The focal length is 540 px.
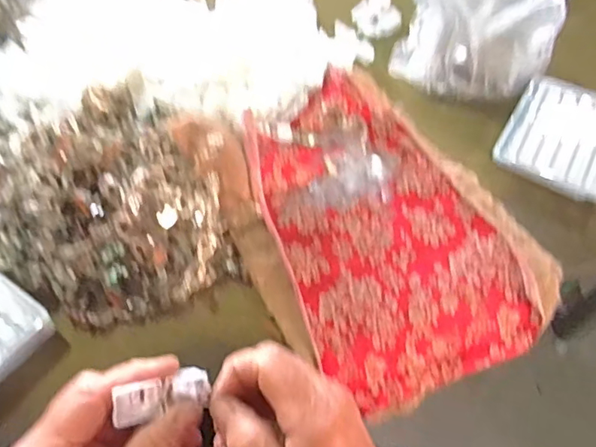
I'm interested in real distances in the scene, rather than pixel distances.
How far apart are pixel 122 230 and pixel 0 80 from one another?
8.80 inches

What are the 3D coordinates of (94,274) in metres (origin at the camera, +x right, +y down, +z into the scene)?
(-0.167, 0.042, 0.437)

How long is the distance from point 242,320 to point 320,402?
7.02 inches

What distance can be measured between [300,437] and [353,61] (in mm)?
451

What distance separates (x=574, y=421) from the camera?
43.63 inches

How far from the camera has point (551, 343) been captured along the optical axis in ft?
3.98

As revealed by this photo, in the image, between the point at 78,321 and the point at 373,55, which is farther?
the point at 373,55

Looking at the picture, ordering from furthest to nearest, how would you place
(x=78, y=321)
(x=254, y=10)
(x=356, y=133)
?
(x=254, y=10) → (x=356, y=133) → (x=78, y=321)

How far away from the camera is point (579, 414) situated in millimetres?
1111

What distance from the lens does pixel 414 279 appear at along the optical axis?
0.47 metres

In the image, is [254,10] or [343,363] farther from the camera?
[254,10]

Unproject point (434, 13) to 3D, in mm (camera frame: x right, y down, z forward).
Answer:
(140, -215, 576)

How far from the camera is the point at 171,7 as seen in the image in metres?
0.61

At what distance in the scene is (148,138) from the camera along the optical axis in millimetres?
473

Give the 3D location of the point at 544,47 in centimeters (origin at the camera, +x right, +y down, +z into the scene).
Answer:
(25.1, -17.8, 57.2)

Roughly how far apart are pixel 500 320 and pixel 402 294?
9.1 cm

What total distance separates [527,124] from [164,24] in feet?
1.29

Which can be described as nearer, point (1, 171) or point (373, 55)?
point (1, 171)

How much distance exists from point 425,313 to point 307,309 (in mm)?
99

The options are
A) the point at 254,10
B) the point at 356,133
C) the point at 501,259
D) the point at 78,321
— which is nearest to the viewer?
the point at 78,321

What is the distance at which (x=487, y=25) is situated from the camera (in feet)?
1.74

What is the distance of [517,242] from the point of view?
0.49 meters

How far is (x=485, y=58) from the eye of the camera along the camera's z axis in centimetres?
54.9
